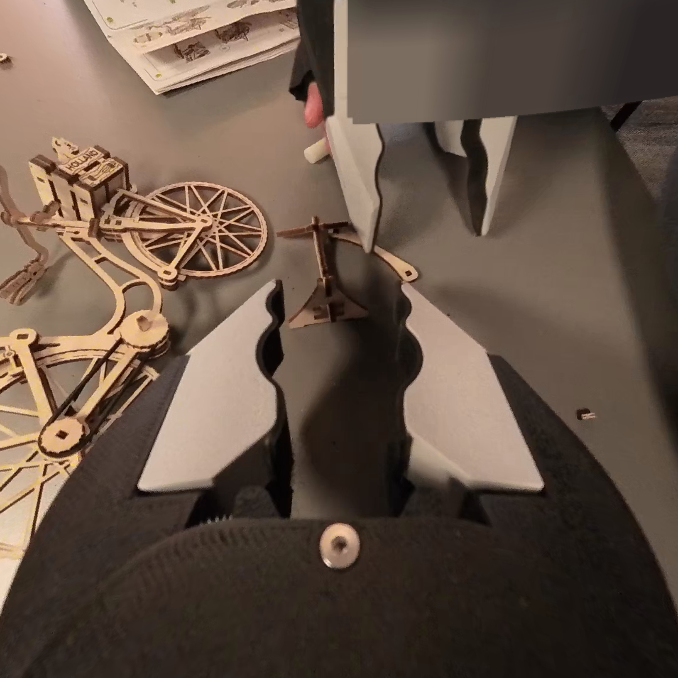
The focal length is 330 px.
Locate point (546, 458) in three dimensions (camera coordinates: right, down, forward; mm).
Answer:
(42, 24, 68)

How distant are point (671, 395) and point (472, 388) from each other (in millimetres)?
146

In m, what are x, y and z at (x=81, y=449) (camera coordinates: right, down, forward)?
(-0.084, 0.035, 0.113)

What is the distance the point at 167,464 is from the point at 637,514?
17.8cm

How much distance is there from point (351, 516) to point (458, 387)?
84 mm

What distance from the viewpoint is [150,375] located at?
134 millimetres

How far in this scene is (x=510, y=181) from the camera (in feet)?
0.672

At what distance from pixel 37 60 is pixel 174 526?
1.157 ft

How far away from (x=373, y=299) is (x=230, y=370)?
0.331 ft

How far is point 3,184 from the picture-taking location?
13.6 cm

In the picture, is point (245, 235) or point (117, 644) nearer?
point (117, 644)

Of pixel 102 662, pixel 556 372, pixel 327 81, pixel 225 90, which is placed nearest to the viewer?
pixel 102 662

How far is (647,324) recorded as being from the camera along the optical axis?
171 mm

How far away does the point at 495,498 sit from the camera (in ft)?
0.204

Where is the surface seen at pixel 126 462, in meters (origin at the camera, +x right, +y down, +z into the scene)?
(-0.041, 0.024, 0.068)

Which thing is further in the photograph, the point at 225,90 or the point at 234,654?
the point at 225,90

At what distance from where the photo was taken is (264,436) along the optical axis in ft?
0.236

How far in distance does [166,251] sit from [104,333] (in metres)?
0.062

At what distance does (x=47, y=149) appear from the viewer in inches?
8.07

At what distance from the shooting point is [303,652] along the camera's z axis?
0.142 feet

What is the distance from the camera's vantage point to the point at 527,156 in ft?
0.698

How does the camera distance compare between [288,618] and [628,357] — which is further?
[628,357]

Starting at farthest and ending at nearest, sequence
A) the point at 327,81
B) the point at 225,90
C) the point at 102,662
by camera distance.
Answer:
the point at 225,90
the point at 327,81
the point at 102,662
